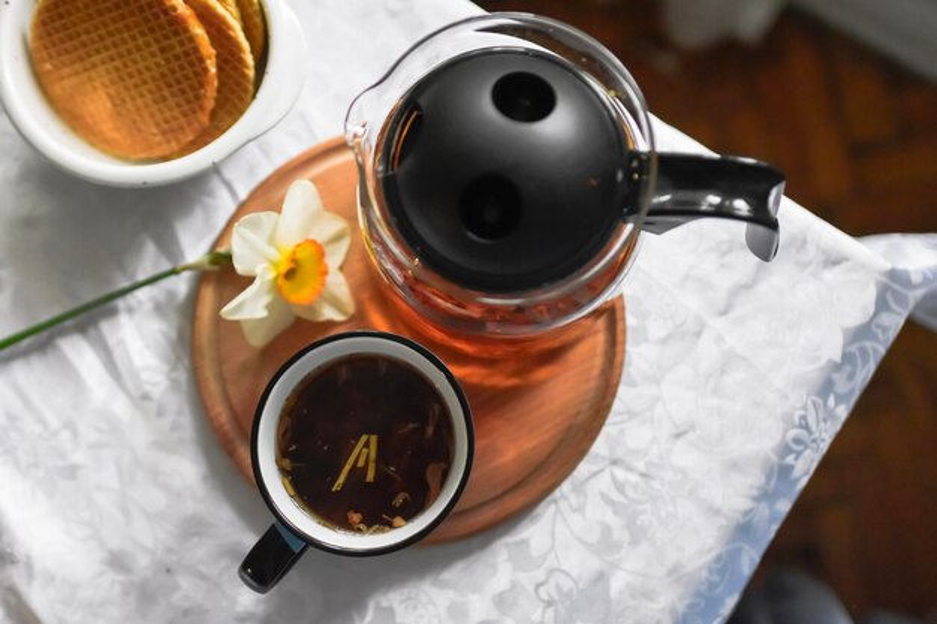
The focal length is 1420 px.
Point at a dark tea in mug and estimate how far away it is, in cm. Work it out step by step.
Pixel: (364, 443)
Edge pixels: (324, 524), (404, 362)
Apparent span = √((404 − 324)² + (524 − 362)²) = 181 px
Actual span ≈ 8.5 cm
Depth = focal length × actual span ÷ apparent span = 1420 × 8.5 ÷ 181 = 66.7 cm
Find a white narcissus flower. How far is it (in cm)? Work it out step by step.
Pixel: (289, 265)
Edge pixels: (261, 346), (315, 186)
Apparent span = √((315 − 261)² + (346 − 186)²) = 169 px
Actual span ≈ 8.1 cm
Depth = focal length × actual span ÷ apparent span = 1420 × 8.1 ÷ 169 = 68.1 cm
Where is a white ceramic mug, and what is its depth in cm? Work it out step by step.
Pixel: (297, 514)
Edge pixels: (249, 585), (428, 352)
Apparent span = √((428 − 249)² + (585 − 352)²) = 294 px
Actual span ≈ 13.4 cm
Depth = focal length × actual span ÷ apparent span = 1420 × 13.4 ÷ 294 = 64.7 cm
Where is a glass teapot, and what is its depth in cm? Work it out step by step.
Pixel: (526, 178)
Edge pixels: (355, 154), (777, 205)
Apparent span = √((777 − 355)² + (205 − 154)²) = 425 px
Actual span ≈ 16.9 cm
Depth = focal length × actual span ÷ apparent span = 1420 × 16.9 ÷ 425 = 56.5 cm
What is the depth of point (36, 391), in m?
0.71
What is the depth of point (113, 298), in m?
0.70
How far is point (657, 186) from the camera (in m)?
0.57
